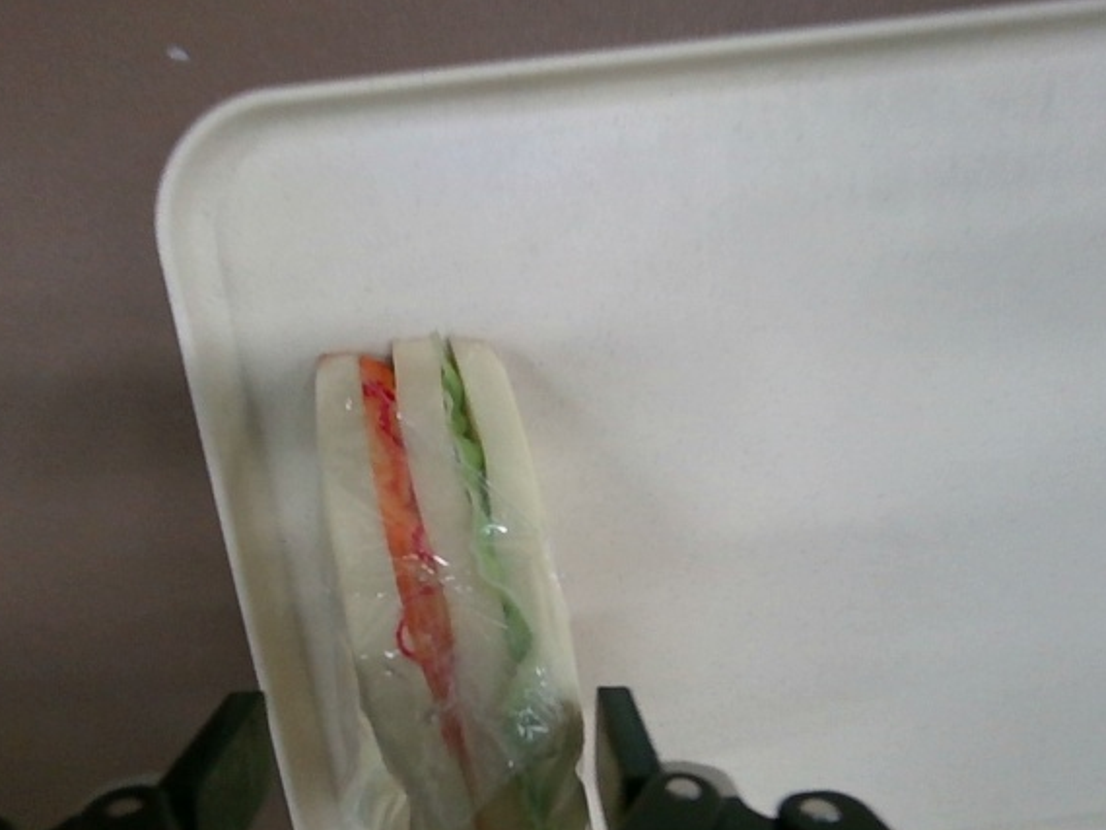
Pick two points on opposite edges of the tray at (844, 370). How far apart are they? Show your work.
Physical size ≈ 22.0 cm
Edges: (647, 49), (730, 773)
Apparent size = √((730 − 647)² + (773 − 49)²) = 729 px
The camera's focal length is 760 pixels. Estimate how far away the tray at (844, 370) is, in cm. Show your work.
Distance = focal length × physical size / apparent size = 760 × 22.0 / 729 = 22.9 cm
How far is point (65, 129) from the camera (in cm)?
19.4
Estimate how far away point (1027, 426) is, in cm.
22.5
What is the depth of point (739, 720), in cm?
24.3
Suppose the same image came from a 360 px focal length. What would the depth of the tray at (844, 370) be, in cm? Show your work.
Distance = focal length × physical size / apparent size = 360 × 22.0 / 729 = 10.9 cm
